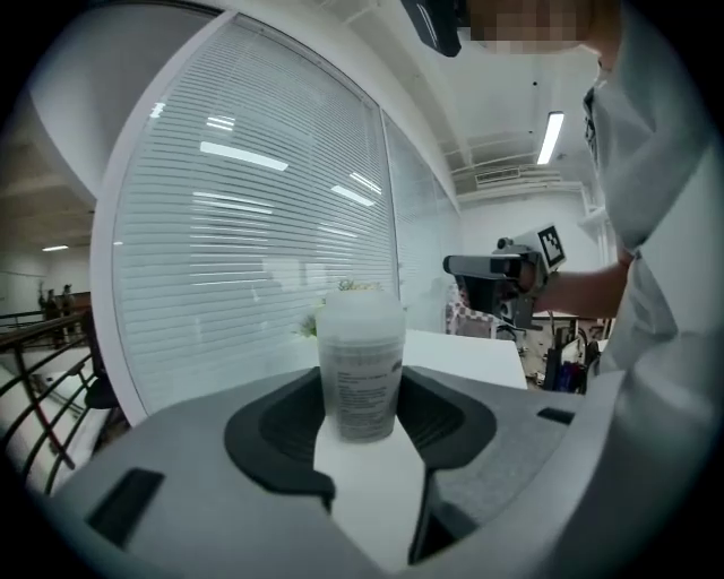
Looking at the upright swab container seen at x=359, y=356 and the spot at pixel x=451, y=303, the camera sits closer to the upright swab container seen at x=359, y=356.
Looking at the spot at pixel x=318, y=212 and the spot at pixel x=444, y=340, the camera sits closer to the spot at pixel x=318, y=212.
Looking at the spot at pixel x=253, y=243 and the spot at pixel x=290, y=261, the camera sits closer to the spot at pixel x=253, y=243.
Looking at the spot at pixel x=408, y=225 and the spot at pixel x=490, y=178, the camera sits closer to the spot at pixel x=408, y=225.
The straight-line distance between the upright swab container seen at x=359, y=356 and the spot at pixel x=318, y=212 is 60.1 cm.
distance from the spot at pixel x=444, y=340 to the spot at pixel x=451, y=303 is roughly 134.8 cm
